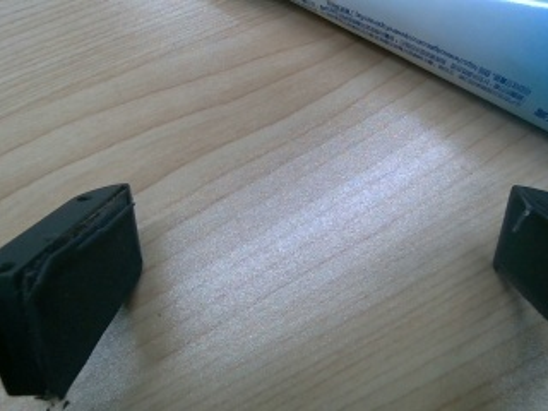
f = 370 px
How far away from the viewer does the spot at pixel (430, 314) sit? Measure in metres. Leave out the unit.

0.092

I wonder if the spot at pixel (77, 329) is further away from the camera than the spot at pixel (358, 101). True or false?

false

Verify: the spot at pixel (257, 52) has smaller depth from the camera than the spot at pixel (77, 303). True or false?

false

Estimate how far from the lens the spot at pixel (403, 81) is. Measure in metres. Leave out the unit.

0.120

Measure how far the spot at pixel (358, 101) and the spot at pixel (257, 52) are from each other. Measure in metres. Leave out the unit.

0.039

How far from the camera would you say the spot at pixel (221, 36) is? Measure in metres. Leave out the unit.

0.130

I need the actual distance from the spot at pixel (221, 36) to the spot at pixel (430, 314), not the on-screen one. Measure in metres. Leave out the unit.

0.110

